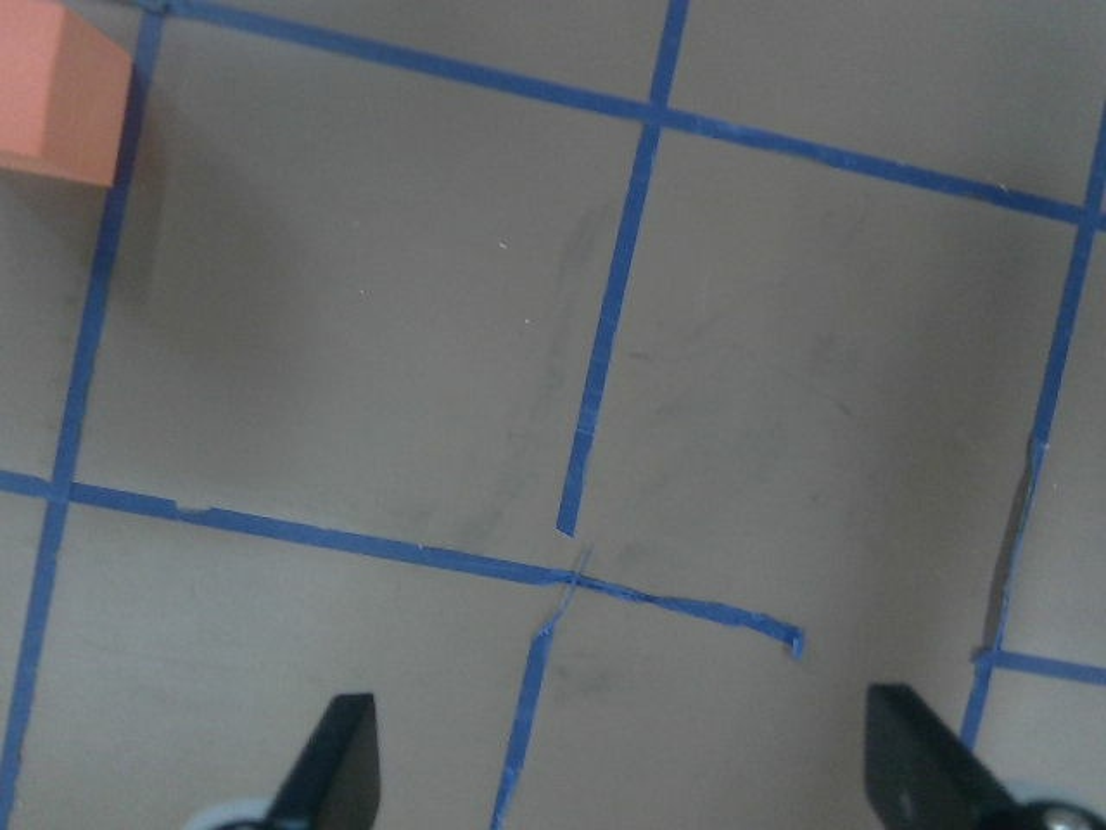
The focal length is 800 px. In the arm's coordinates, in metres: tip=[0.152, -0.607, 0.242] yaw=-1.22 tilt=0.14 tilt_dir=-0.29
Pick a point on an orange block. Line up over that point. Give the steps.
Orange block: at (63, 73)
Where the gripper would land: (542, 528)
Error right in the image ~ -0.197 m
Error up in the image ~ 0.202 m
Image right, in the arm's axes = (cos(yaw), sin(yaw)) = (cos(-1.22), sin(-1.22)) = (0.344, -0.939)
Image up, in the arm's axes = (-sin(yaw), cos(yaw)) = (0.939, 0.344)
Move = error right * image right + error up * image up = -0.197 * (0.344, -0.939) + 0.202 * (0.939, 0.344) = (0.122, 0.254) m
Target = tip + move = (0.152, -0.607) + (0.122, 0.254) = (0.274, -0.353) m
Distance to move = sqrt(0.122**2 + 0.254**2) = 0.282 m
Already lined up (within 0.02 m)? 0.282 >= 0.02, so no
